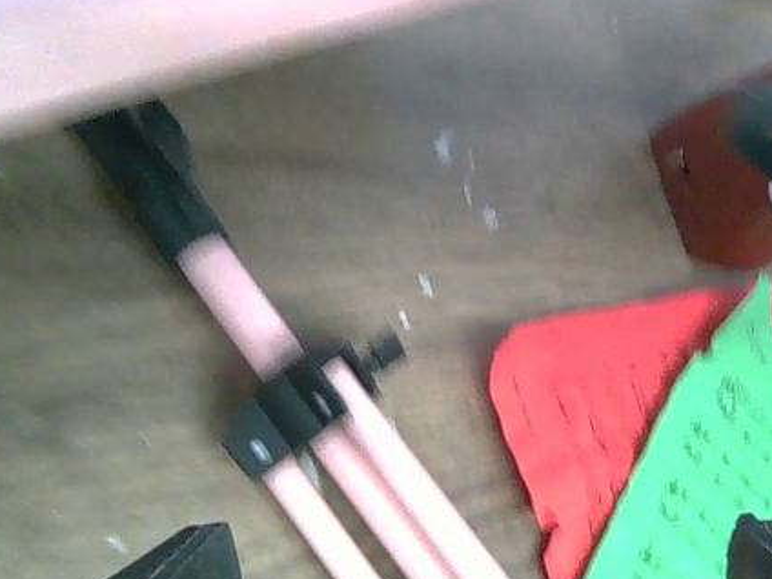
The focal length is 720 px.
How far must the jaws travel forward to reach the level of the green sheet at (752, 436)? [cm]
Answer:
approx. 28.0 centimeters
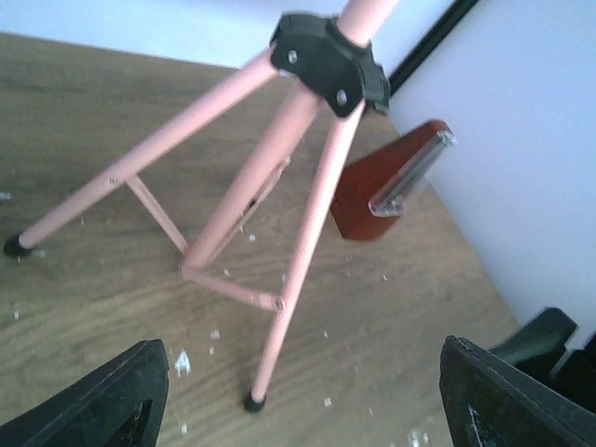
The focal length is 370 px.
How far must the jaws travel forward to reach the level of the stand at (326, 51)? [cm]
Answer:
approx. 12.2 centimeters
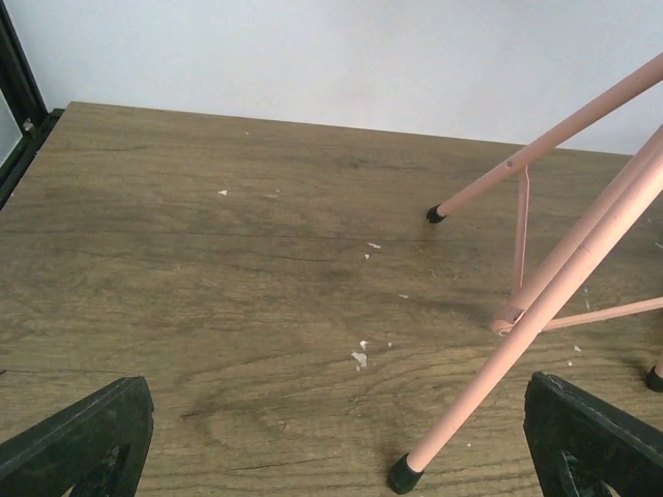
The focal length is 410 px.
How far must the jaws travel forward to reach the level of the pink pole at (645, 186)? [cm]
Answer:
approx. 11.9 centimeters
